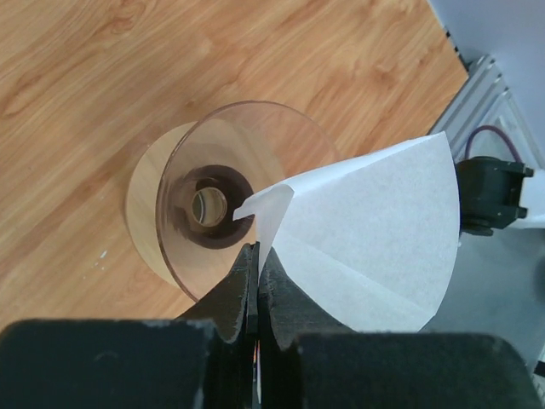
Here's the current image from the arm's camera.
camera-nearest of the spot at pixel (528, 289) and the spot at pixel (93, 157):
The spot at pixel (93, 157).
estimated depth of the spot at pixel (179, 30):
15 inches.
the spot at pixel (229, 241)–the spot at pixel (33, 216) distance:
8 inches.
